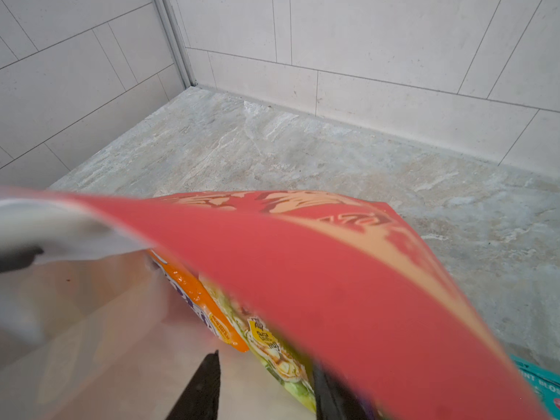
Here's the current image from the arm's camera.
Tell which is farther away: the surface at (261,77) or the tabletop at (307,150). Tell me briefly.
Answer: The surface at (261,77).
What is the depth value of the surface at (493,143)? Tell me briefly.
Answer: Roughly 41.1 cm.
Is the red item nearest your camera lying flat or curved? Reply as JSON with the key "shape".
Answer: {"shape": "curved"}
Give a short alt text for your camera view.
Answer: Gripper reaching toward colourful packets, with a red sheet up close
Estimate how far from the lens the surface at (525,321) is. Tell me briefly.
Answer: Looks like 26.3 cm.
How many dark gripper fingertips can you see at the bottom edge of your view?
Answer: Two
